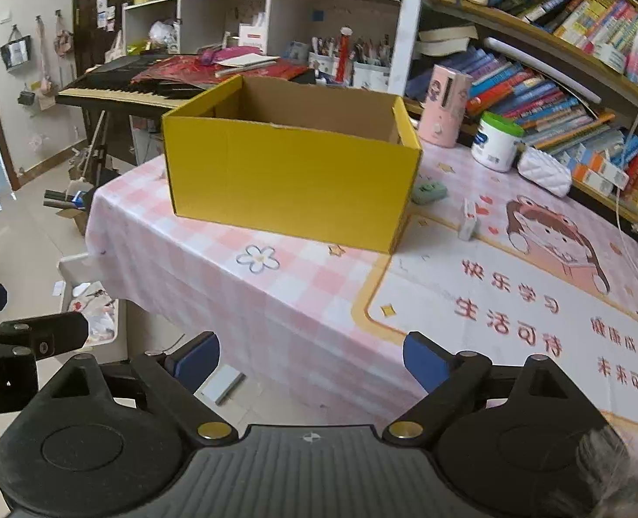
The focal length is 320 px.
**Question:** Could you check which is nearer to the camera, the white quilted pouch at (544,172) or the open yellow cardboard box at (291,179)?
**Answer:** open yellow cardboard box

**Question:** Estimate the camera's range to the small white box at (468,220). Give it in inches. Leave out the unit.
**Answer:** 14.0

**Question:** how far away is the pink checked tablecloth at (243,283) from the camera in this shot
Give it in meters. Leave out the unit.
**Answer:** 0.285

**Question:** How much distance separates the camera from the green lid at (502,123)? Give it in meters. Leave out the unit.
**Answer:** 0.516

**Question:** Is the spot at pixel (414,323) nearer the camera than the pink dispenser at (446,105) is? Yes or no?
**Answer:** Yes.

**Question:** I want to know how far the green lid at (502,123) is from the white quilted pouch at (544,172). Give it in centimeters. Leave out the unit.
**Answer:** 13.5

